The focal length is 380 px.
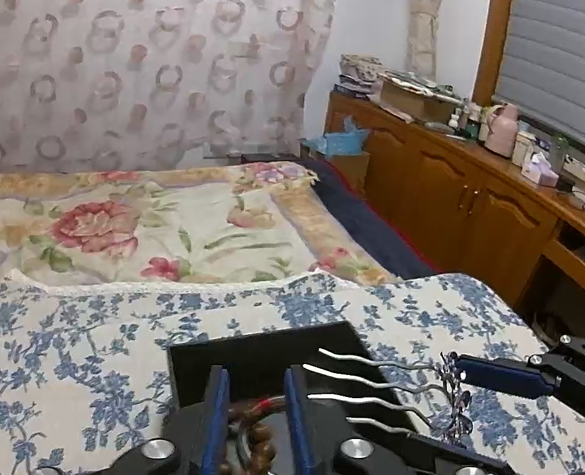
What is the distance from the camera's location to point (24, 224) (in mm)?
871

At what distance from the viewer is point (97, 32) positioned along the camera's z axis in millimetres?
1456

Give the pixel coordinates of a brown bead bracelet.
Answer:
[246,473]

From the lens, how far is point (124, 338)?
10.98 inches

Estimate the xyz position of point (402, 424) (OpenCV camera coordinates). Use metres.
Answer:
(0.069, 0.109, 0.198)

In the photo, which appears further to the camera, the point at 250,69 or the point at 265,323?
the point at 250,69

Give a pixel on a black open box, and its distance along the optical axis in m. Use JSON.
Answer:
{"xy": [258, 357], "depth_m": 0.239}

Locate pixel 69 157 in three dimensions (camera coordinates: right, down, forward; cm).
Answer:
(-114.7, -45.4, 169.2)

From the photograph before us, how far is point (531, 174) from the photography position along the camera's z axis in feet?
4.070

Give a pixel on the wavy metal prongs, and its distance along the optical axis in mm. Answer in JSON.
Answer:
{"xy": [356, 382], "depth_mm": 235}

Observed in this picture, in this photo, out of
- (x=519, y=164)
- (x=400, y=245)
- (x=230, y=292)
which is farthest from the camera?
(x=519, y=164)

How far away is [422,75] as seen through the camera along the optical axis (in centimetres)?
191.0

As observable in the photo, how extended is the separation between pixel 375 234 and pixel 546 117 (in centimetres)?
118.7

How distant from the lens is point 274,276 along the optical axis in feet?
2.804

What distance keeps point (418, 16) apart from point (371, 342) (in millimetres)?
2112

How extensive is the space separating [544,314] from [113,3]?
2.448m

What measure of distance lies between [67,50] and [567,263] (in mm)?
2275

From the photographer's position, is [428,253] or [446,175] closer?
[446,175]

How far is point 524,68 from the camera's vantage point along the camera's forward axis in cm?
148.8

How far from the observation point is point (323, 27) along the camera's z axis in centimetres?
191.6
